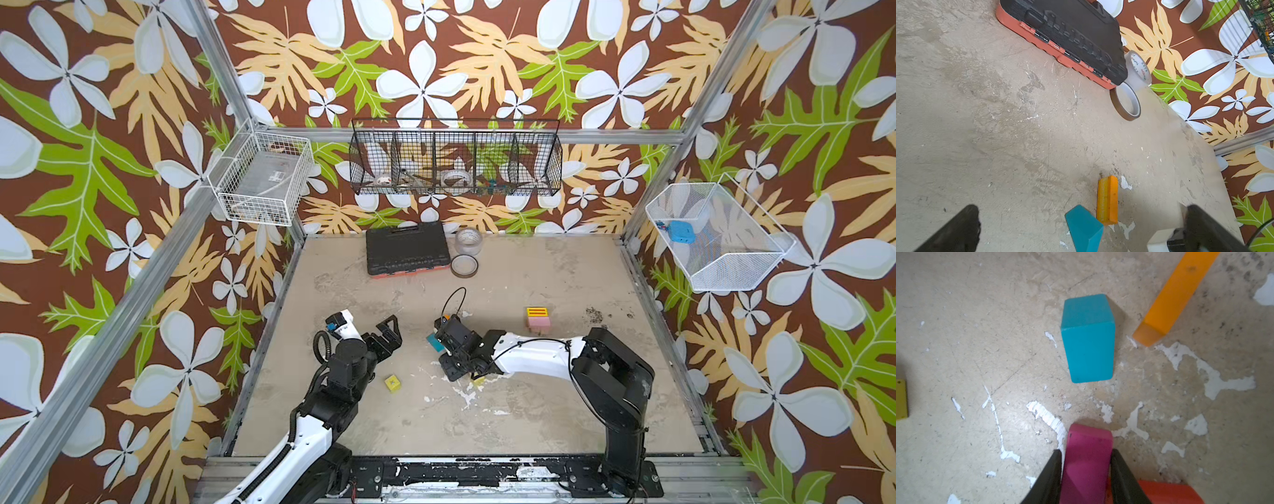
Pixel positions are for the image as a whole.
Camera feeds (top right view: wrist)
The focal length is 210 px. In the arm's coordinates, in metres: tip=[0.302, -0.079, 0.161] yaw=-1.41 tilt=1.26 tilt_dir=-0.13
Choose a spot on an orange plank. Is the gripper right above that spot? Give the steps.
Orange plank: at (1107, 199)
Where the gripper would land: (964, 251)
Offset right in the picture ≈ 0.162 m
Offset up in the picture ≈ 0.064 m
Picture right, in the arm's axes = (cos(yaw), sin(yaw)) = (cos(-1.41), sin(-1.41)) = (0.160, -0.987)
Picture up, in the arm's axes = (-sin(yaw), cos(yaw)) = (0.987, 0.160)
Move = offset right × picture right + offset up × picture up = 0.162 × (0.160, -0.987) + 0.064 × (0.987, 0.160) = (0.089, -0.150) m
Goal = tip + move = (0.302, -0.079) + (0.089, -0.150) = (0.391, -0.229) m
Length of the move = √(0.089² + (-0.150)²) = 0.174 m
Lined up (within 0.02 m)? 0.174 ≥ 0.02, so no
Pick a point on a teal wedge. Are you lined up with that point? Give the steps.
Teal wedge: at (1083, 233)
Where the gripper would land: (964, 251)
Offset right in the picture ≈ 0.119 m
Offset up in the picture ≈ 0.021 m
Picture right, in the arm's axes = (cos(yaw), sin(yaw)) = (cos(-1.41), sin(-1.41)) = (0.160, -0.987)
Picture up, in the arm's axes = (-sin(yaw), cos(yaw)) = (0.987, 0.160)
Move = offset right × picture right + offset up × picture up = 0.119 × (0.160, -0.987) + 0.021 × (0.987, 0.160) = (0.040, -0.114) m
Goal = tip + move = (0.302, -0.079) + (0.040, -0.114) = (0.342, -0.193) m
Length of the move = √(0.040² + (-0.114)²) = 0.121 m
Lined up (within 0.02 m)? 0.121 ≥ 0.02, so no
